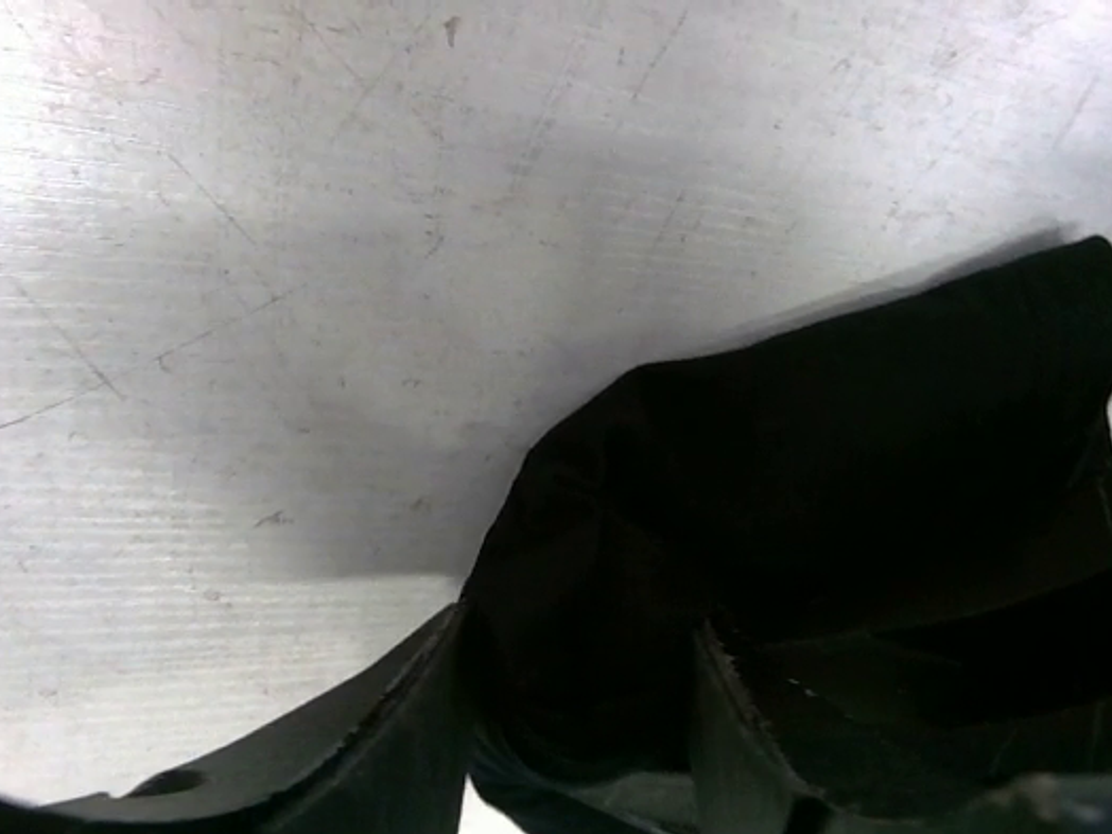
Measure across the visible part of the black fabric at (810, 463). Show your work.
Physical size ≈ 14.2 cm
Edges: (475, 778), (1033, 255)
Size in the image = √((1033 - 475)² + (778 - 255)²) = 765 px
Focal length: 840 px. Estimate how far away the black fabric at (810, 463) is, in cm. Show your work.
Depth = focal length · physical size / size in the image = 840 · 14.2 / 765 = 15.6 cm
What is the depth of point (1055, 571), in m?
0.13
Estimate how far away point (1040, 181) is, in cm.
13.8
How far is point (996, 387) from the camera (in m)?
0.15
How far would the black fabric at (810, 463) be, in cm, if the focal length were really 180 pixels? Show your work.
Depth = focal length · physical size / size in the image = 180 · 14.2 / 765 = 3.3 cm
